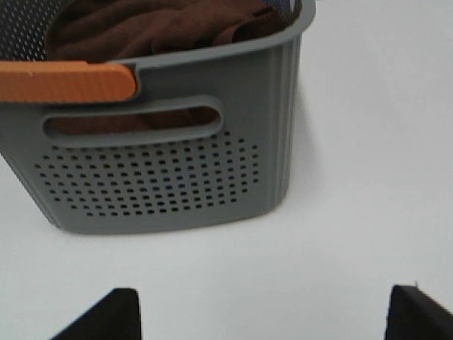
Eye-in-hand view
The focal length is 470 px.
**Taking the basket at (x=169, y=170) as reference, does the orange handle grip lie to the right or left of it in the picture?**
left

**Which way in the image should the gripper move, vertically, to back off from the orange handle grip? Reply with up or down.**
down

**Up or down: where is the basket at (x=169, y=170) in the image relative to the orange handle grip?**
down

